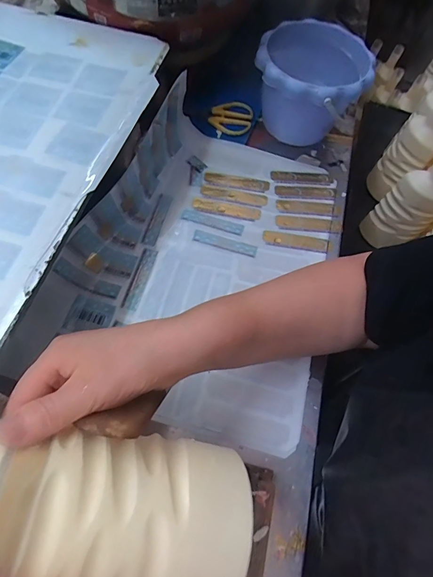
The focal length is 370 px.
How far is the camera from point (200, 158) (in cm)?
52.4

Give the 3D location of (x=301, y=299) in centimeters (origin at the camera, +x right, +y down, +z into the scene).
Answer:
(7.2, 0.9, 30.9)

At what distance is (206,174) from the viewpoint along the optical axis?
1.697 ft

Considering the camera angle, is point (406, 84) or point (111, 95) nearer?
point (111, 95)

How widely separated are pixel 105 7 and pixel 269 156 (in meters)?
0.269

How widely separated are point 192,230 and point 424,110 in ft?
1.799

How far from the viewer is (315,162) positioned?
1.757ft

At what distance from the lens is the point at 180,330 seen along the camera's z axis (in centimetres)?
25.3

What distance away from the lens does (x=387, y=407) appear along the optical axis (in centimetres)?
26.1

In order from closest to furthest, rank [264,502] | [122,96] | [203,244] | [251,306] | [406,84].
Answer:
[251,306] → [264,502] → [122,96] → [203,244] → [406,84]

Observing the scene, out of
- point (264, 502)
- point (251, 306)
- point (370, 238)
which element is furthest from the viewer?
point (370, 238)

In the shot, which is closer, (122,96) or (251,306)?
(251,306)

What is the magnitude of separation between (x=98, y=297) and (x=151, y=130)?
0.659 ft

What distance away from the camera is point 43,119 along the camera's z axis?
36.1 cm

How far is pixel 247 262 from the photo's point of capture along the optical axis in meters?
0.457

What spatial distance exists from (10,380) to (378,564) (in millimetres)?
344

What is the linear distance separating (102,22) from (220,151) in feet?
0.681

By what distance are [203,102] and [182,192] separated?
147mm

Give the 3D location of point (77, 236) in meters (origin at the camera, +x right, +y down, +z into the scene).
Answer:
(-0.152, -0.056, 0.400)

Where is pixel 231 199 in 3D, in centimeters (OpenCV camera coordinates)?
(2.1, -12.2, 50.1)

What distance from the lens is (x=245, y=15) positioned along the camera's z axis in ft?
1.586

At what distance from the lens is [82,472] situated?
0.723ft
